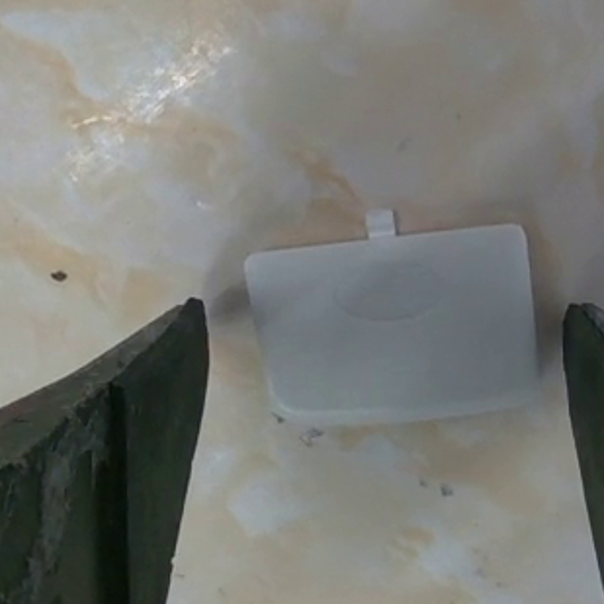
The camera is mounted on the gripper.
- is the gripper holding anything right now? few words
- No, nothing gripped
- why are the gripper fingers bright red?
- They're not, they're dark
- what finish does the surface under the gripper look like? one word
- Marble
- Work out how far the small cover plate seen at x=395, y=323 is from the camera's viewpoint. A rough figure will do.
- Approximately 15 cm
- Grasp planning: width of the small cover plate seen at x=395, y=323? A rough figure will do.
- Approximately 5 cm
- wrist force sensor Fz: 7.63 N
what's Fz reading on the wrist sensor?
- The wrist sensor reads Fz at 7.63 N.
